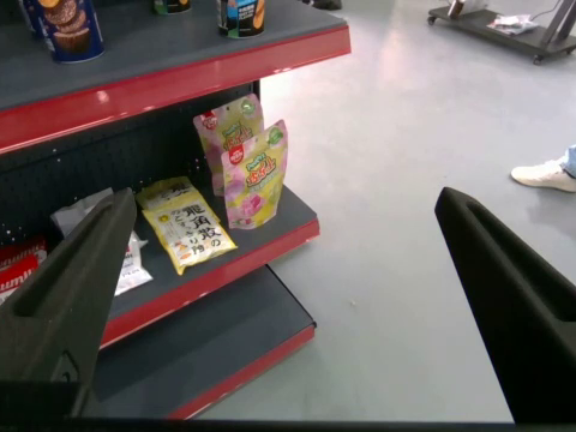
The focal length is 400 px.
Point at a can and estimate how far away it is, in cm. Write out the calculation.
Pixel: (60, 30)
Endpoints: (43, 34), (96, 20)
Size in pixels = √((96 - 43)² + (34 - 20)²) = 55 px
Actual size ≈ 6.3 cm
Depth = focal length × actual size / size in pixels = 400 × 6.3 / 55 = 45.8 cm
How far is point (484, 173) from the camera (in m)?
1.734
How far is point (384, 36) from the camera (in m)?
2.822
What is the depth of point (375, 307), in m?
1.280
